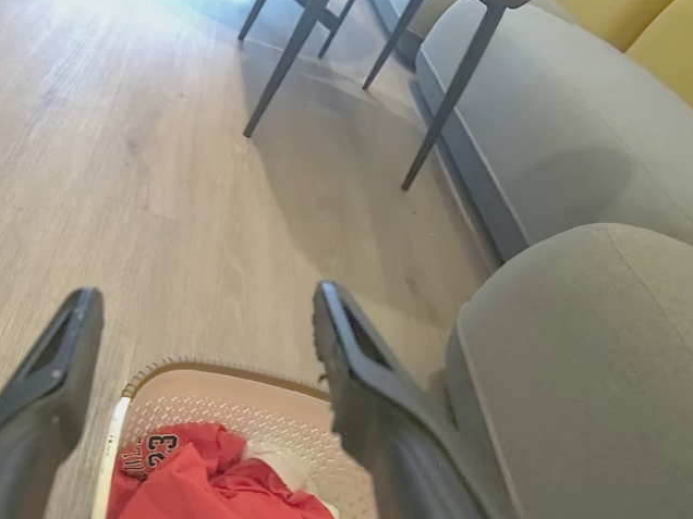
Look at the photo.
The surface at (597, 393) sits 60.0 cm from the camera.
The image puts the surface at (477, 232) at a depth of 127.7 cm.
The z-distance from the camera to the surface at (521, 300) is 71.6 cm.
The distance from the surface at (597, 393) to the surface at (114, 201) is 66.2 cm.
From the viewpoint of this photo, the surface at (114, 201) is 77.0 cm away.
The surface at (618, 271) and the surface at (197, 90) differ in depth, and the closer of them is the surface at (618, 271).
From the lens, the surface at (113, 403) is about 56.3 cm away.
